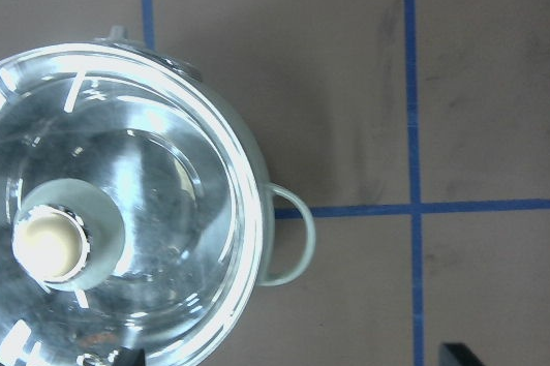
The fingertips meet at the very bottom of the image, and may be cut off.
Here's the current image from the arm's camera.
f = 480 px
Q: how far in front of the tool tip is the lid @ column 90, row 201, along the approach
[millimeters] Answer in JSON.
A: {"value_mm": 134}
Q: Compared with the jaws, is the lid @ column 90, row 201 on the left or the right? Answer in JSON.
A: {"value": "left"}
